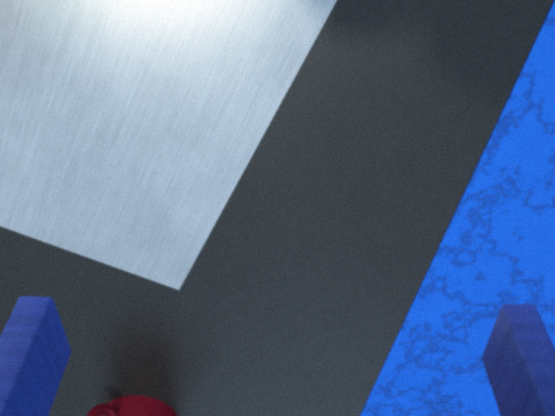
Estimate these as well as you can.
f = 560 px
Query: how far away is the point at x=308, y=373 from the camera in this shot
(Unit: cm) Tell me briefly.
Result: The depth of the point at x=308, y=373 is 54.9 cm.
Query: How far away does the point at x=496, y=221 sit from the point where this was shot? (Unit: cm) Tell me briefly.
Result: In camera coordinates, the point at x=496, y=221 has a depth of 134.2 cm.
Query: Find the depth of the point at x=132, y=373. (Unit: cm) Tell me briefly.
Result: In camera coordinates, the point at x=132, y=373 has a depth of 54.8 cm.
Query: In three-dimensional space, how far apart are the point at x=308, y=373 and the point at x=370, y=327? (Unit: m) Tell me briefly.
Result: The distance separating the point at x=308, y=373 and the point at x=370, y=327 is roughly 0.083 m.
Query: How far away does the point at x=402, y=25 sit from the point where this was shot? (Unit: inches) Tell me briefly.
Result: The point at x=402, y=25 sits 14.2 in from the camera.
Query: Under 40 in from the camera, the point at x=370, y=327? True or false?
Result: true
